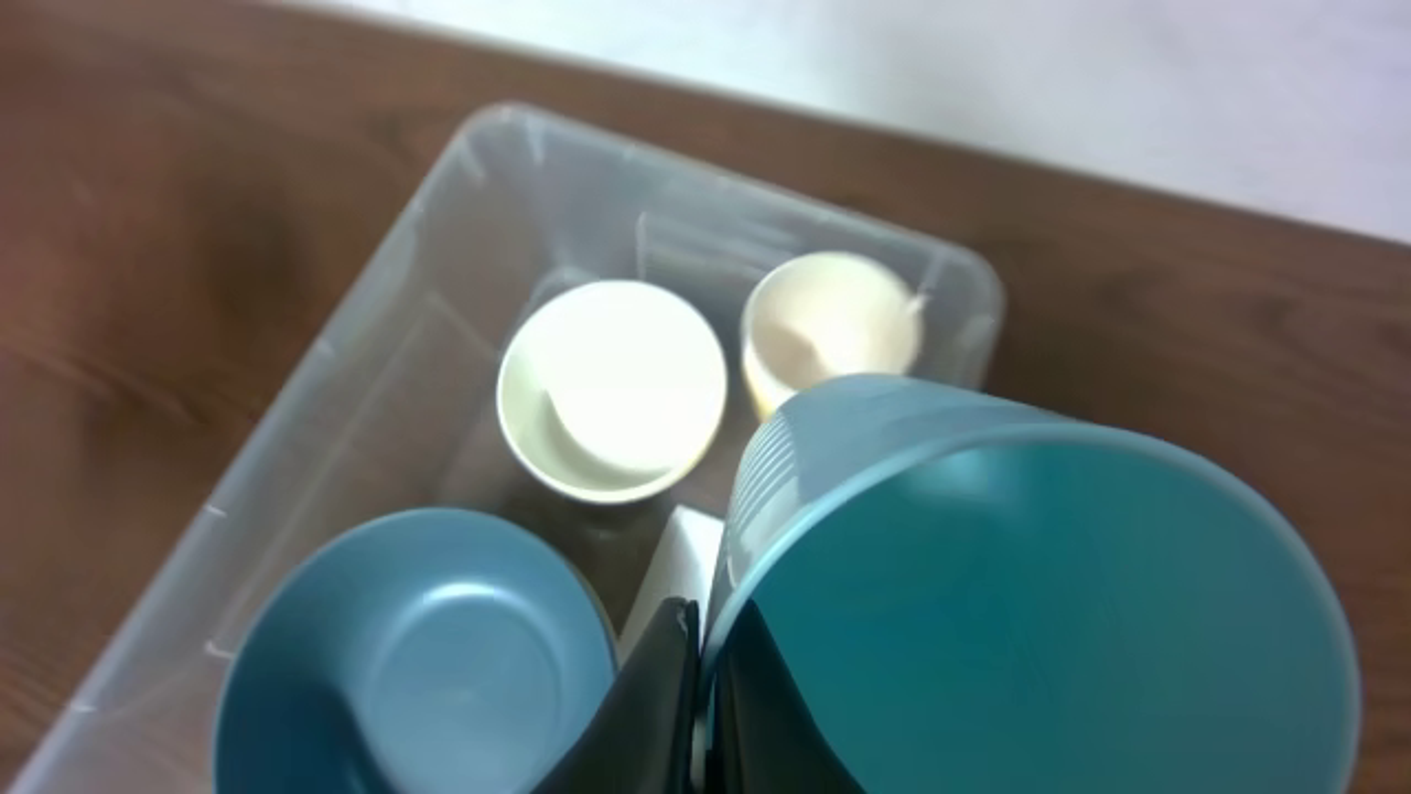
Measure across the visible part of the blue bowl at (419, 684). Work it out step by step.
Actual size ≈ 16.0 cm
Opposite edges: (241, 651), (611, 651)
Size in the image = 611 − 241 = 370 px
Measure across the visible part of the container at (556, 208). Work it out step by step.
Actual size ≈ 35.5 cm
Opposite edges: (73, 699), (801, 197)
Size in the image = √((801 − 73)² + (699 − 197)²) = 884 px
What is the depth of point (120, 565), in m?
0.423
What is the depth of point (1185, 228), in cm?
47.8
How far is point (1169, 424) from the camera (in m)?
0.427
